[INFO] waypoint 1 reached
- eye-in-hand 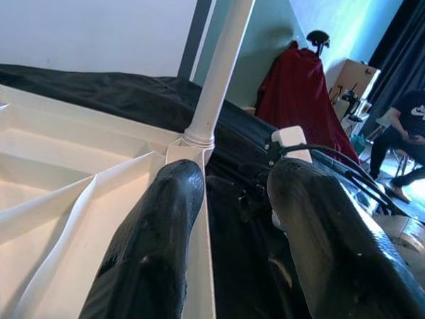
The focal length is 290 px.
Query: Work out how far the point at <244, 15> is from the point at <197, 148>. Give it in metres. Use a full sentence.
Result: A string stretched from the point at <244, 15> to the point at <197, 148> would measure 0.202 m.
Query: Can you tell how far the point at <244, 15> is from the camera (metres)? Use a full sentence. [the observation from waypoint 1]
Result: By my estimate, the point at <244, 15> is 0.404 m from the camera.
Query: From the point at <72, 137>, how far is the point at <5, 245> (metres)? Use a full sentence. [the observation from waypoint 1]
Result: Taking depth into account, the point at <72, 137> and the point at <5, 245> are 0.199 m apart.
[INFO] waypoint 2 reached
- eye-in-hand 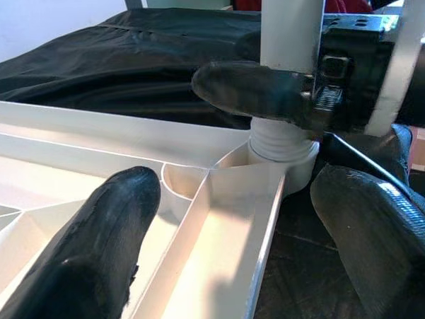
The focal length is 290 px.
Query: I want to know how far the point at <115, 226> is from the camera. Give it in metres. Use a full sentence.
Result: In camera coordinates, the point at <115, 226> has a depth of 0.067 m.
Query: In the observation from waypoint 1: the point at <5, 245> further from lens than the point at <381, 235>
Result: Yes.
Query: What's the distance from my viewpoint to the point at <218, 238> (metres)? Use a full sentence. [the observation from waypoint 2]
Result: The depth of the point at <218, 238> is 0.197 m.
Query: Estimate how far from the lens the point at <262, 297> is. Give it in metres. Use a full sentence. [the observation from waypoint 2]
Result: By my estimate, the point at <262, 297> is 0.180 m from the camera.
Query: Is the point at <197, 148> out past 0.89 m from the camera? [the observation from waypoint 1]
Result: No.
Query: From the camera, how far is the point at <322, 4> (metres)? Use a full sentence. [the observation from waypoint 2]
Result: The image puts the point at <322, 4> at a depth of 0.154 m.
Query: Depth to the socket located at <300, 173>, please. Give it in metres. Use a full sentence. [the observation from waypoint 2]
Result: The depth at the socket located at <300, 173> is 0.219 m.
